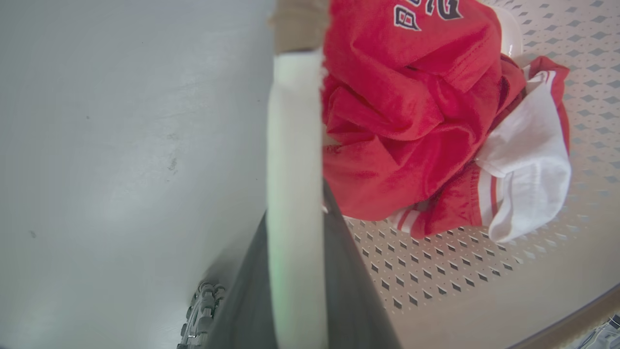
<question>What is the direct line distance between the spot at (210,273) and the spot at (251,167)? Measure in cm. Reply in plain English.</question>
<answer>Going straight from the spot at (210,273) to the spot at (251,167) covers 22.4 cm.</answer>
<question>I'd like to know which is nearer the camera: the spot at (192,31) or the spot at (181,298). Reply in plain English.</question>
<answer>In the depth comparison of the spot at (192,31) and the spot at (181,298), the closer one is the spot at (192,31).</answer>
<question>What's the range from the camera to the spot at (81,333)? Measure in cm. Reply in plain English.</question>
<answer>The camera sees the spot at (81,333) at a depth of 41.9 cm.</answer>
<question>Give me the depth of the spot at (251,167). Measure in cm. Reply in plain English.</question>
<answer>The distance from the camera to the spot at (251,167) comes out to 35.3 cm.</answer>
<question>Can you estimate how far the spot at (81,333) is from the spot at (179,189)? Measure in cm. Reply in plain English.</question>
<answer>As the crow flies, the spot at (179,189) to the spot at (81,333) is 38.1 cm.</answer>
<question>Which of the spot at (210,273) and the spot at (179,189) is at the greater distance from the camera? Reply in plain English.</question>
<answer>Checking the spot at (210,273) against the spot at (179,189), the farther from the camera turns out to be the spot at (210,273).</answer>
